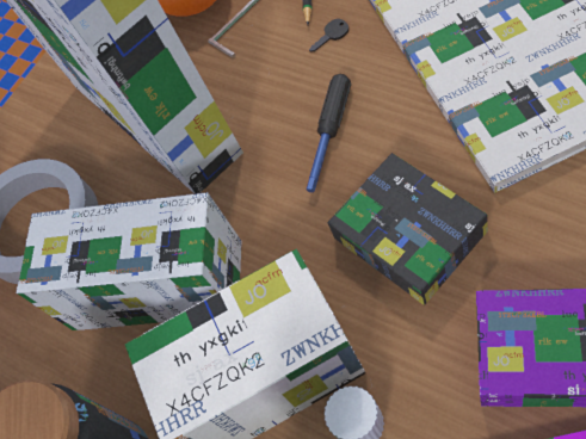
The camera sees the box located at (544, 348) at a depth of 45.8 cm.
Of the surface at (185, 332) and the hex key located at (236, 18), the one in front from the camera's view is the surface at (185, 332).
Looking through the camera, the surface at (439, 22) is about 61.5 cm away.
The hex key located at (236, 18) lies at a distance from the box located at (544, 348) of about 40.3 cm.
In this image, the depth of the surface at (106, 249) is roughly 51.2 cm.
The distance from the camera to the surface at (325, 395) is 50.6 cm.
